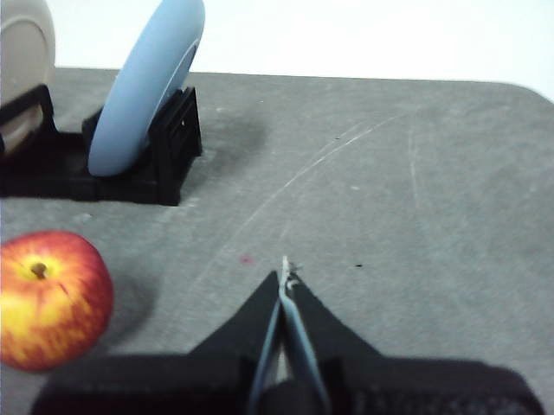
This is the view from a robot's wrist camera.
The z-distance from the camera to the apple near x=47, y=298 is eight inches.
The distance between the camera and pixel x=248, y=245 comes out to thirteen inches.
Pixel x=98, y=174 has a depth from the camera of fourteen inches.
In camera coordinates, pixel x=350, y=232 has a depth of thirteen inches.
The distance between the lens and pixel x=78, y=147 is seventeen inches.
From the camera's viewpoint, the farther of pixel x=97, y=140 and pixel x=21, y=72 is pixel x=21, y=72.
